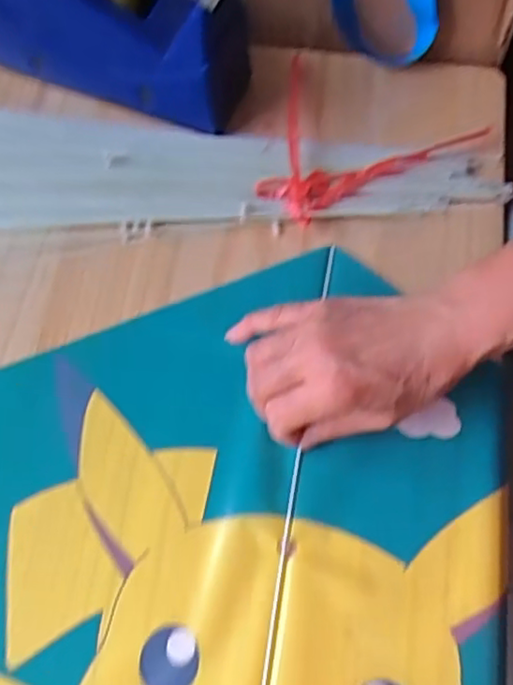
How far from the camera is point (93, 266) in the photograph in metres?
0.467

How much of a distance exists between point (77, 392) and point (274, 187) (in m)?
0.196

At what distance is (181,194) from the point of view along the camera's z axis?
472mm

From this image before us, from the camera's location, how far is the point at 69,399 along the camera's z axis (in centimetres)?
40.6

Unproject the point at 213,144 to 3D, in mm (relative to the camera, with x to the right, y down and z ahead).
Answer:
(-32, -148, 489)

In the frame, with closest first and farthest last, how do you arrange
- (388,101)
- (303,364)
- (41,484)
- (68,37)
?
(303,364) < (41,484) < (68,37) < (388,101)

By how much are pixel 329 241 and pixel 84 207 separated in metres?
0.179

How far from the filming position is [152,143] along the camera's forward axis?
0.491m

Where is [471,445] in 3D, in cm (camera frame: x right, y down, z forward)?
(13.4, 6.5, 40.1)

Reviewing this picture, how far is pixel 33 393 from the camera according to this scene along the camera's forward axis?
406 millimetres

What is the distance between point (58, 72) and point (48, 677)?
0.432 metres

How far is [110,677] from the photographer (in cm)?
34.7

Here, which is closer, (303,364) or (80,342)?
(303,364)

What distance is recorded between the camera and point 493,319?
0.328 meters

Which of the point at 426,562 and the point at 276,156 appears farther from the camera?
the point at 276,156

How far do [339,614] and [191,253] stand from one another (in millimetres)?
264

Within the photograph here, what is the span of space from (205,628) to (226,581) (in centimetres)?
2.8

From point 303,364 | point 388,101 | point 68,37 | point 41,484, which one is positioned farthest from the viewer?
point 388,101

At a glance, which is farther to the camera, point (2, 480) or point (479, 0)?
point (479, 0)

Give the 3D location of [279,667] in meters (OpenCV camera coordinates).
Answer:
(0.013, 0.180, 0.348)

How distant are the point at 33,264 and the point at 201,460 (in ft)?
0.634

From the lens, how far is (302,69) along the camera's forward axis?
521 millimetres

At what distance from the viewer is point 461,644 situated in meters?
0.350
